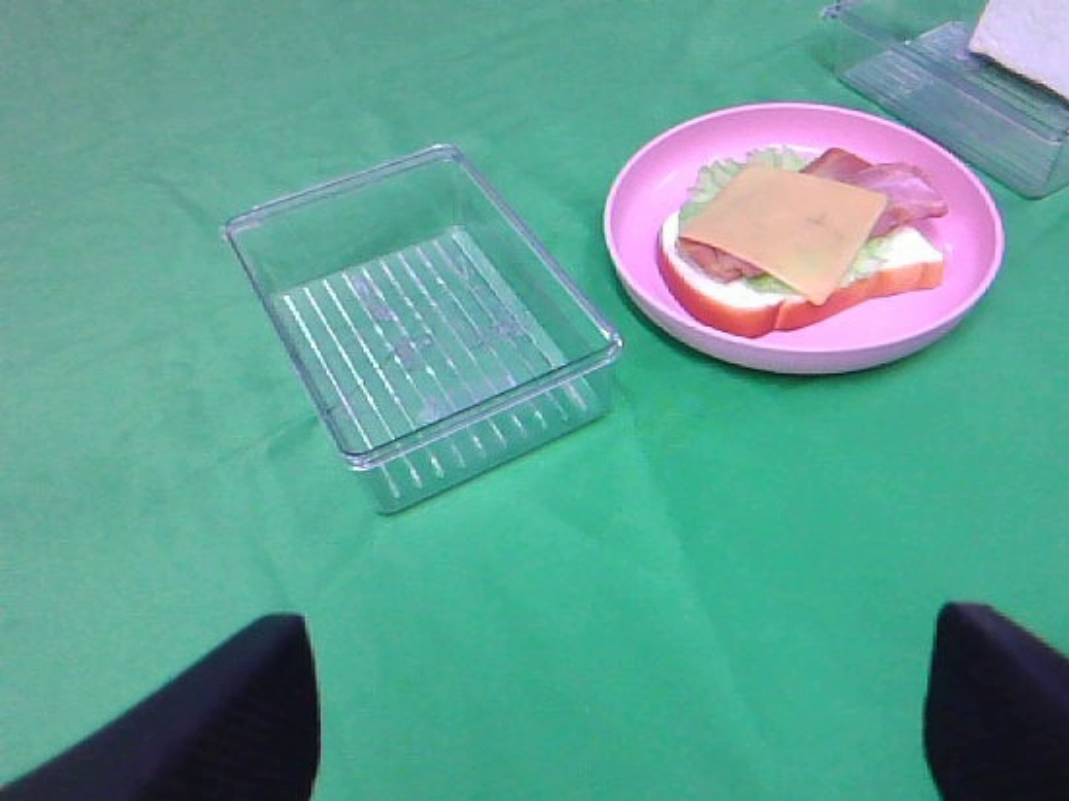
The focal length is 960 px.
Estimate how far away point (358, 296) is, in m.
0.528
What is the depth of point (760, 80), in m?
0.661
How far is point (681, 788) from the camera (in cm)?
35.3
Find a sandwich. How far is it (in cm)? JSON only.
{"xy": [784, 238], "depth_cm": 50.6}
